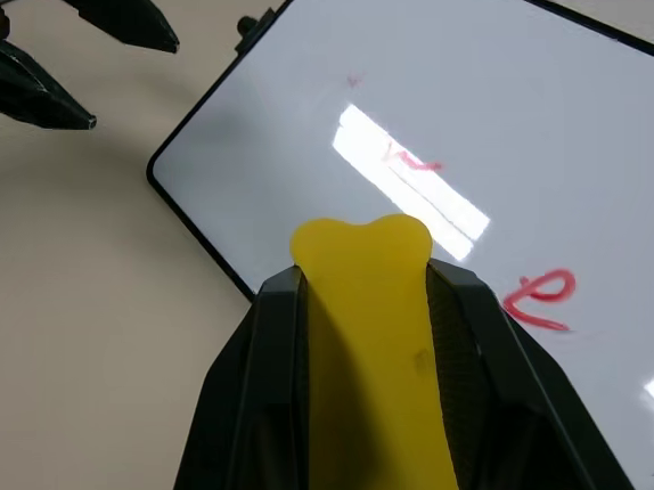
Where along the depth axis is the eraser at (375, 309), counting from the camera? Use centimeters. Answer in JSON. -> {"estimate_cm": 9.5}
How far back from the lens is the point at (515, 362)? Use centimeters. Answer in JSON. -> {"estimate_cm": 6.6}
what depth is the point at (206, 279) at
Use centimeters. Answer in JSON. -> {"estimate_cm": 22.7}
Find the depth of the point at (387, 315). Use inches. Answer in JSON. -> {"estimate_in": 3.7}
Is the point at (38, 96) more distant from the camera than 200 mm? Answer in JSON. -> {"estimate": false}
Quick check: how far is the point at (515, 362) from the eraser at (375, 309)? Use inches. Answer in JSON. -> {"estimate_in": 1.3}
